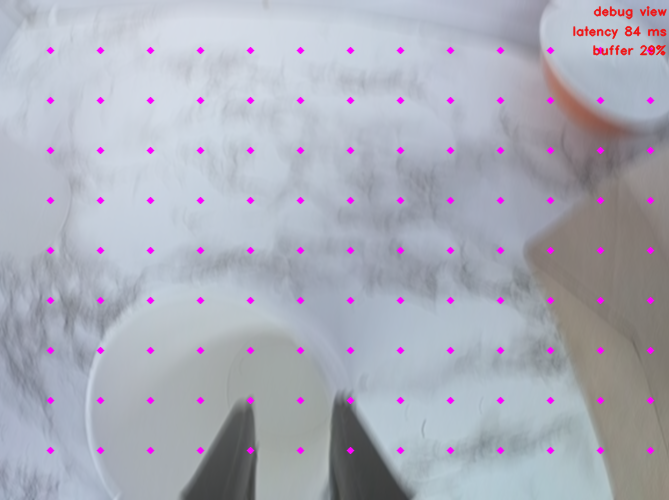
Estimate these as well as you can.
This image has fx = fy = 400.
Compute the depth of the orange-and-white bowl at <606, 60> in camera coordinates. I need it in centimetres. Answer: 23.1 centimeters
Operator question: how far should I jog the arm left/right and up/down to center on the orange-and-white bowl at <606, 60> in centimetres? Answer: 25.2 centimeters to the right, then 10.0 centimeters up
